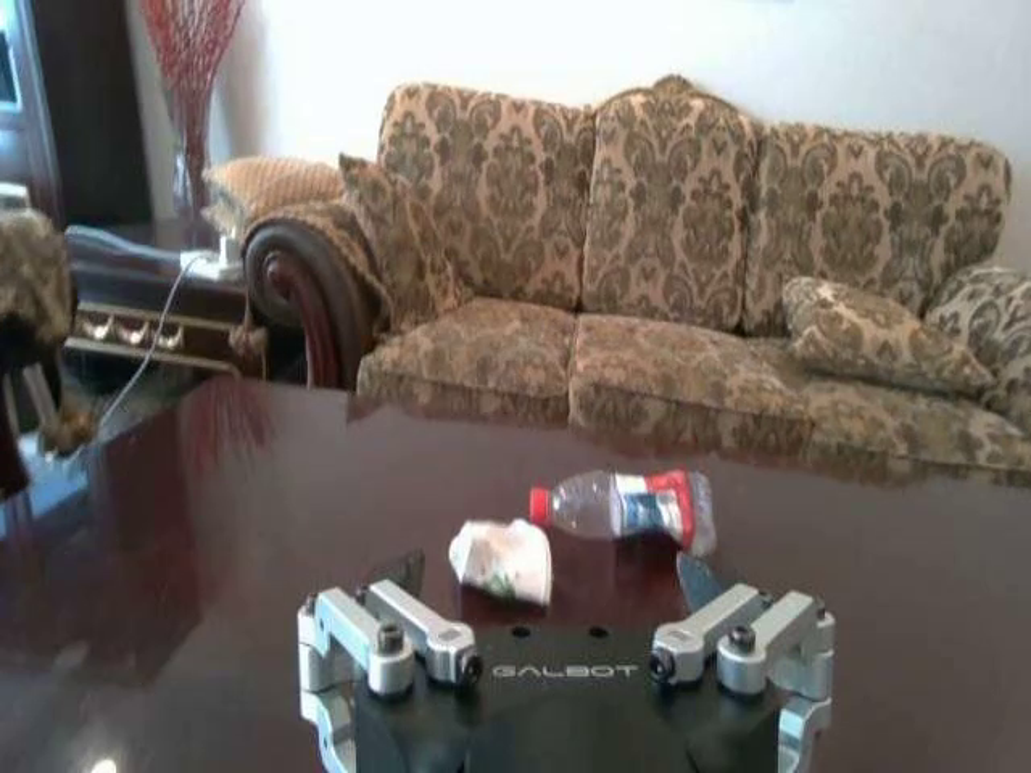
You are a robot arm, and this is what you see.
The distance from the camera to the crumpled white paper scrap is 53.6 centimeters.
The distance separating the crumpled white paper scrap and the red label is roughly 23.9 centimeters.
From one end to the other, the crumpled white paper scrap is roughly 10.7 centimeters.
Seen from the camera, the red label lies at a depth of 63.3 centimeters.
